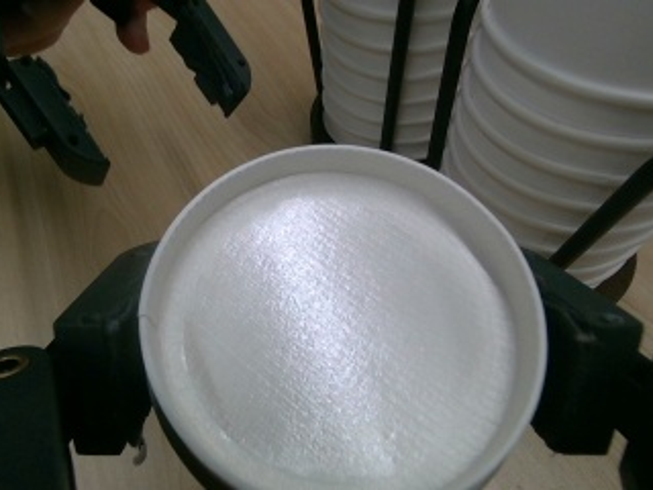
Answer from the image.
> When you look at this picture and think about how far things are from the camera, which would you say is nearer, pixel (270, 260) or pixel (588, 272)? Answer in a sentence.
Comparing how far pixel (270, 260) and pixel (588, 272) are from the camera, the nearer is pixel (270, 260).
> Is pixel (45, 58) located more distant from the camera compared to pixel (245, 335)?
yes
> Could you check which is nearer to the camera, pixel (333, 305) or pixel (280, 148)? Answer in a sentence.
When pixel (333, 305) and pixel (280, 148) are compared by distance to the camera, the closer is pixel (333, 305).
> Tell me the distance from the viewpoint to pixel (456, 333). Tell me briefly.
Along the camera's viewing axis, pixel (456, 333) is 3.1 in out.
